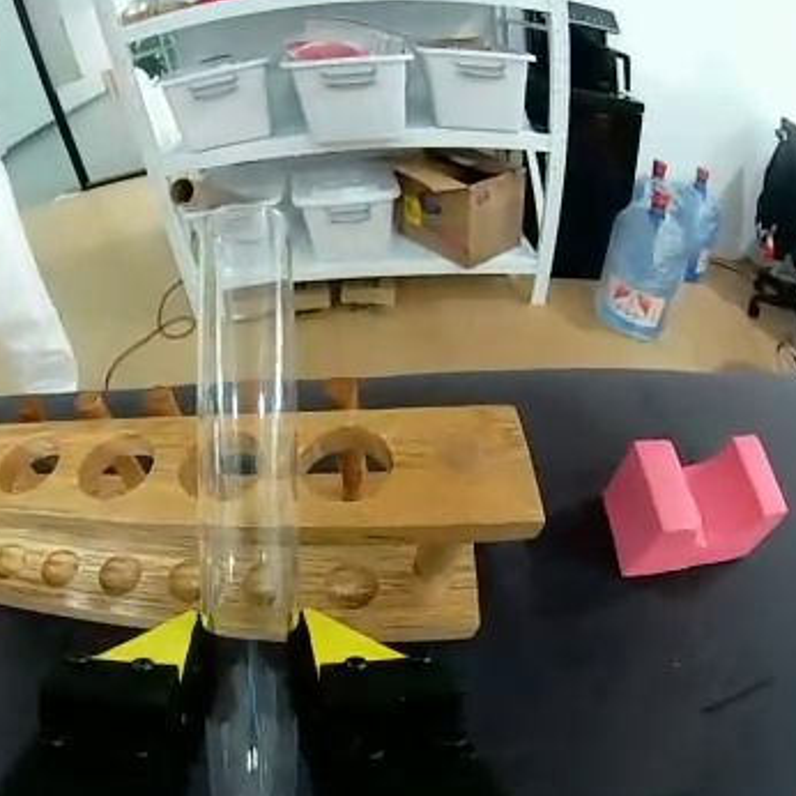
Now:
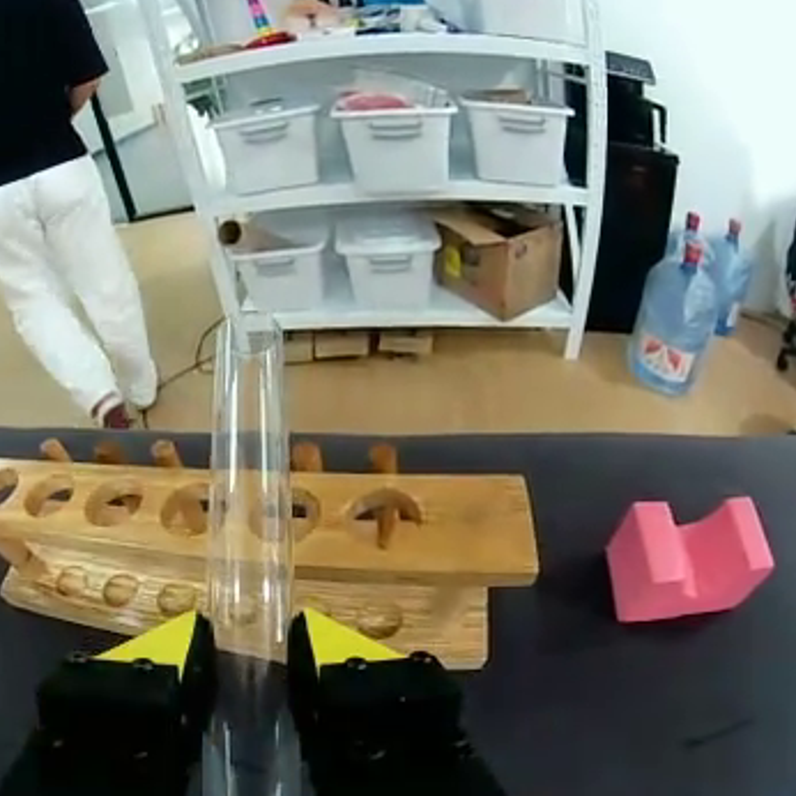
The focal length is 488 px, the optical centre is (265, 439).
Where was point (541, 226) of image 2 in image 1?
[503, 172]
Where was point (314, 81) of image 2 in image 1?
[263, 34]
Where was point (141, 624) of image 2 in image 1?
[89, 606]
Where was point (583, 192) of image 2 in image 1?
[545, 137]
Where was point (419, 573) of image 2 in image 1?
[397, 530]
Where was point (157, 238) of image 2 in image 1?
[111, 204]
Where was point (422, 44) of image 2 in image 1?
out of view
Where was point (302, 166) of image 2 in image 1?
[254, 120]
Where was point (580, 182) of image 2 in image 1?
[543, 128]
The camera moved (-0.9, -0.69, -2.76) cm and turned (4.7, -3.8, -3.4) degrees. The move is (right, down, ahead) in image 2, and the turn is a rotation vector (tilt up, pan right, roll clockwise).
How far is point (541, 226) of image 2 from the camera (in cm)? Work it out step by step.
Match in image 1: (503, 172)
Lens distortion: too large to triangulate
Estimated depth ≈ 115.3 cm
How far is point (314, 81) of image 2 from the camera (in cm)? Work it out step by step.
Match in image 1: (263, 34)
Lens distortion: too large to triangulate
Estimated depth ≈ 131.4 cm
